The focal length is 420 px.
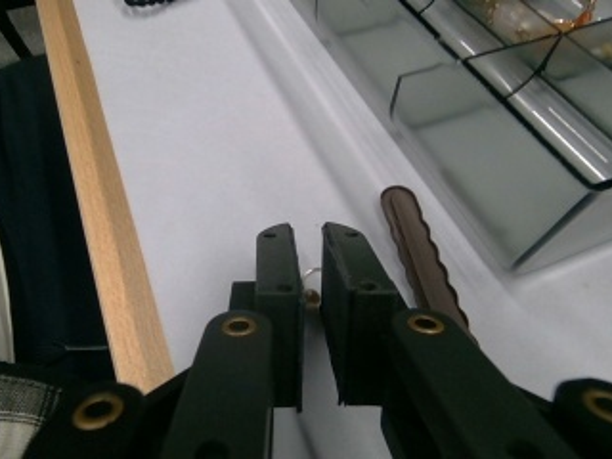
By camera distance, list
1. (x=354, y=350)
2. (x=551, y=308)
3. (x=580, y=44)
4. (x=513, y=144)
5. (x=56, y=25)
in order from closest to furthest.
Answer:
(x=354, y=350) < (x=513, y=144) < (x=551, y=308) < (x=580, y=44) < (x=56, y=25)

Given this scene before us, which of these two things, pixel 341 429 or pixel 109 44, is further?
pixel 109 44

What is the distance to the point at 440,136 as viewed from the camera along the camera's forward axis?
0.392 ft

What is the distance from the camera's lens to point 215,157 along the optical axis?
14.0 cm

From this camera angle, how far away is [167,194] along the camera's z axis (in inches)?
5.15

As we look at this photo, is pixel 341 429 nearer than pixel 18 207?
Yes

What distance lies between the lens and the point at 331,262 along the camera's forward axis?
0.08 m

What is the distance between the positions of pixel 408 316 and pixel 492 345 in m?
0.06

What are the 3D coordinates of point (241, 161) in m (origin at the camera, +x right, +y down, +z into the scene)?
(-0.022, -0.023, 0.140)

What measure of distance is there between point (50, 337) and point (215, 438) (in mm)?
184

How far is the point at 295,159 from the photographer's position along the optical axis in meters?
0.14

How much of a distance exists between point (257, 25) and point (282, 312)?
15.3 cm

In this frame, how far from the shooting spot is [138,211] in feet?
0.42

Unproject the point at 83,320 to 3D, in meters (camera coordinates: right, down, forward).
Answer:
(-0.107, 0.044, 0.191)

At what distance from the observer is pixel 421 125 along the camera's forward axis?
12.6 centimetres

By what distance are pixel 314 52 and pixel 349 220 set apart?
0.08m

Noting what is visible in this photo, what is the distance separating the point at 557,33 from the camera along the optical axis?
0.461 ft
